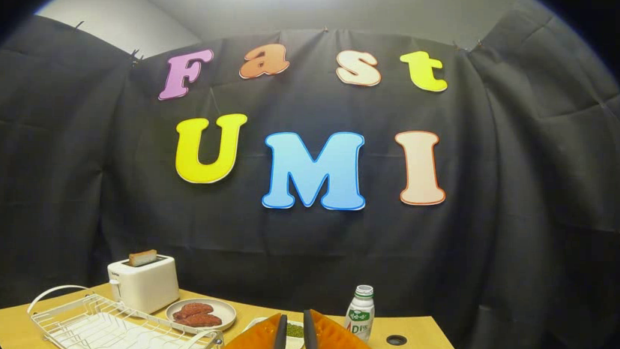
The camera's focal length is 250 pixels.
**Tell me the distance from the viewpoint to point 115,93.**
about 0.849m

**Tell me the distance from the camera to point 450,256.**
about 0.683m

**Does the camera see point 325,192 at a greater distance than point 429,326? Reply YES or NO.**
YES

**Any idea how far point 429,326 is from point 325,192?**
about 0.555m

